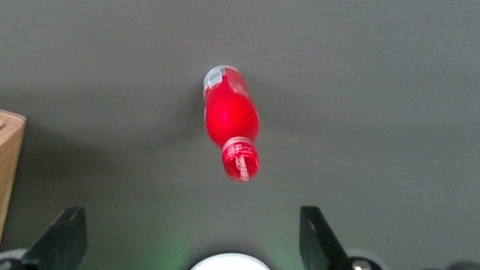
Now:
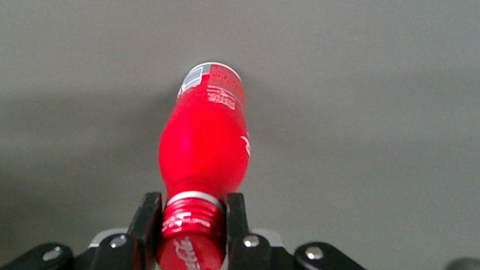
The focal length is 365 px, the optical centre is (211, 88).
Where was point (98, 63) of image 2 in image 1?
[147, 65]
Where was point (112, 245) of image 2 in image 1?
on the gripper
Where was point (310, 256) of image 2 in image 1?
on the gripper
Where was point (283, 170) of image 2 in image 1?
[276, 141]
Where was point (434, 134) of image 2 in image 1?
[385, 116]
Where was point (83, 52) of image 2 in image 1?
[137, 57]
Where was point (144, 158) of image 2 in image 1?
[177, 131]
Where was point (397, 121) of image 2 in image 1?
[358, 106]
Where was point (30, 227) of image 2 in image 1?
[95, 179]
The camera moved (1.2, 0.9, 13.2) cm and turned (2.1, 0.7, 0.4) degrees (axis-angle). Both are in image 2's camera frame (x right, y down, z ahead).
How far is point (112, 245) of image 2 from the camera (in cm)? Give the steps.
Match in image 1: it moves with the camera, so can't triangulate
Depth ≈ 10.9 cm
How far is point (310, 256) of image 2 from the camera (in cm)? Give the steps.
Match in image 1: it moves with the camera, so can't triangulate
Depth ≈ 9.9 cm
